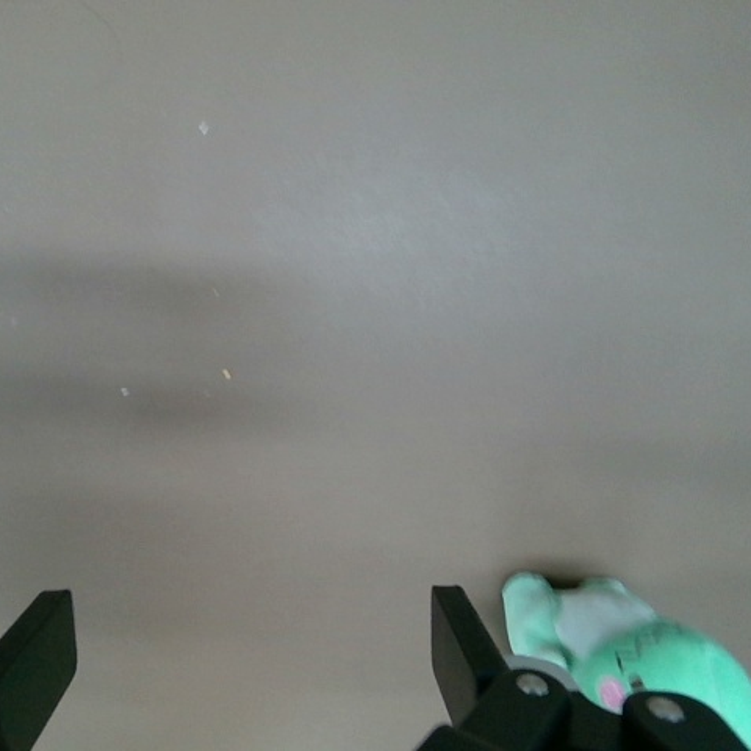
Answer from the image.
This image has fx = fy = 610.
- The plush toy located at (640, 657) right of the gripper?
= yes
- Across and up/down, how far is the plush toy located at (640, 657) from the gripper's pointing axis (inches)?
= right: 8.8 and down: 5.2
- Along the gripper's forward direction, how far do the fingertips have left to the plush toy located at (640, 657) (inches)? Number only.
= 7.2
